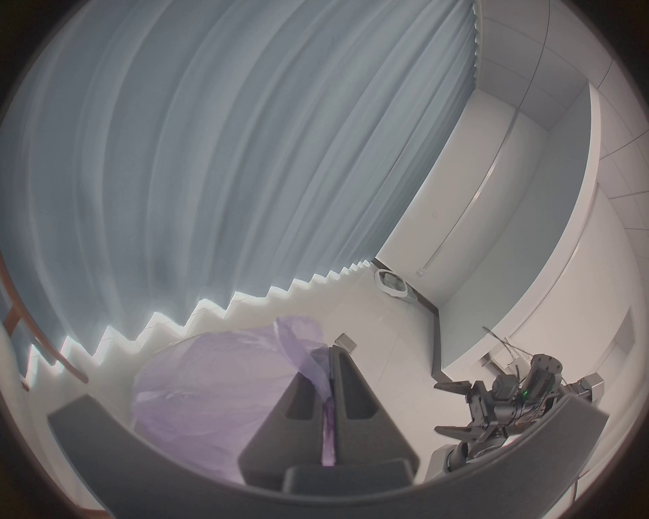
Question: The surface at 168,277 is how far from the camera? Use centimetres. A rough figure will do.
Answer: 43 cm.

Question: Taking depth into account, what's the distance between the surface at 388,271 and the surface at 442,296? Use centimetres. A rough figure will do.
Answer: 73 cm.

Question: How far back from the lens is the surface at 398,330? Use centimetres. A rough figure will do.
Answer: 126 cm.

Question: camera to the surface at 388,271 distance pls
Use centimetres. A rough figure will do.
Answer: 200 cm.

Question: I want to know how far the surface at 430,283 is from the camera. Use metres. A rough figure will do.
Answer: 1.85 m.

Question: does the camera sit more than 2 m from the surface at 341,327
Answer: No.

